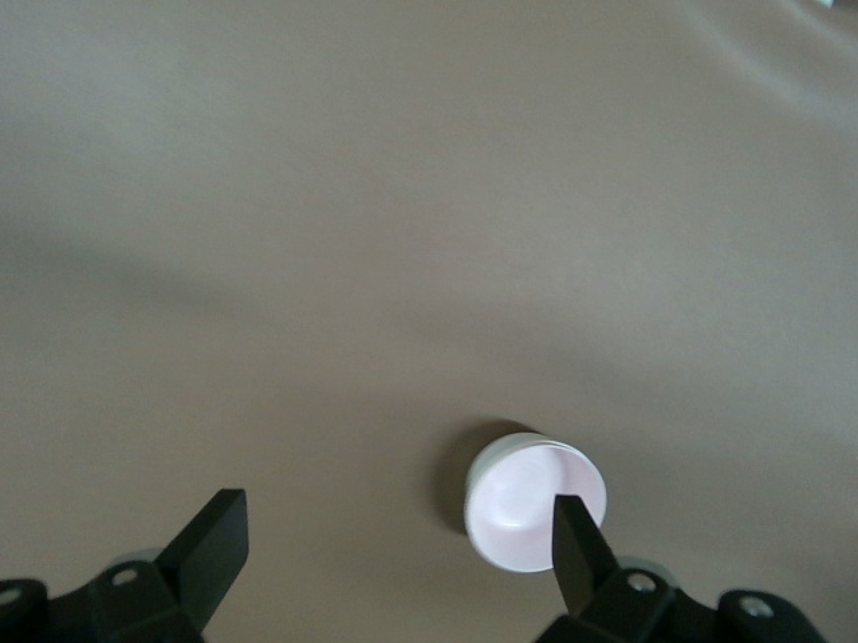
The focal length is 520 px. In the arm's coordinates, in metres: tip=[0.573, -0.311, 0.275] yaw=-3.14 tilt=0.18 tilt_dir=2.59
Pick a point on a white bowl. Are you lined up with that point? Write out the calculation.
White bowl: at (516, 476)
Going straight down, the gripper lands at: (369, 344)
Gap right in the picture ≈ 0.121 m
Gap up in the picture ≈ -0.117 m
Picture right, in the arm's axes = (cos(yaw), sin(yaw)) = (cos(-3.14), sin(-3.14)) = (-1.000, -0.002)
Picture up, in the arm's axes = (-sin(yaw), cos(yaw)) = (0.002, -1.000)
Move = gap right × picture right + gap up × picture up = 0.121 × (-1.000, -0.002) + (-0.117) × (0.002, -1.000) = (-0.121, 0.117) m
New position = tip + move = (0.573, -0.311) + (-0.121, 0.117) = (0.452, -0.194) m
Distance to move = √((-0.121)² + 0.117²) = 0.168 m
Lined up (within 0.02 m)? 0.168 ≥ 0.02, so no
